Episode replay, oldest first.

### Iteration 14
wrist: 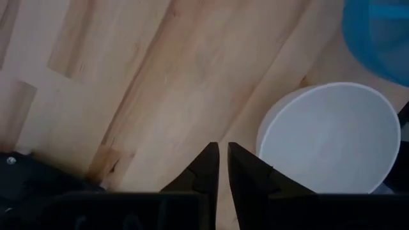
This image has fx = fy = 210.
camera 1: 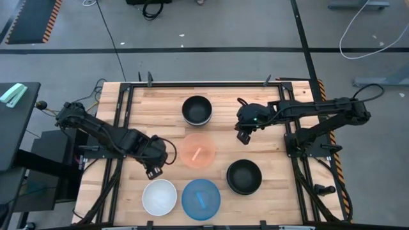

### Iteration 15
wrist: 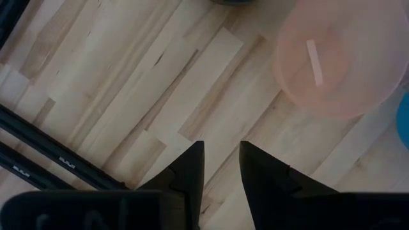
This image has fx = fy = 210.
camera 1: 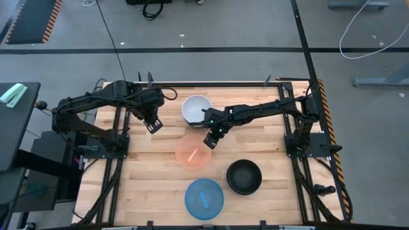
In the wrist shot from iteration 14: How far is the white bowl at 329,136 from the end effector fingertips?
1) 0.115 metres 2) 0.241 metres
2

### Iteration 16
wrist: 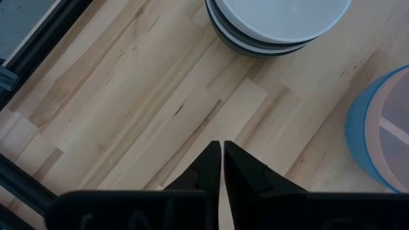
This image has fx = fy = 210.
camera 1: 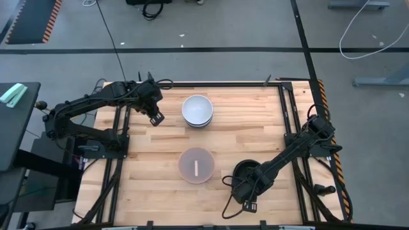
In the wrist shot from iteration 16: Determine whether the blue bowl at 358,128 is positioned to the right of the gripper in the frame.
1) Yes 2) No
1
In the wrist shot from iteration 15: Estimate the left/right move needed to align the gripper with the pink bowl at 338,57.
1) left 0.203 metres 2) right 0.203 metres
2
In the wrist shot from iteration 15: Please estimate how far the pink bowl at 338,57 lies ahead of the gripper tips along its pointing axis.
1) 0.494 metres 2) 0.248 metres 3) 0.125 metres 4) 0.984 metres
2
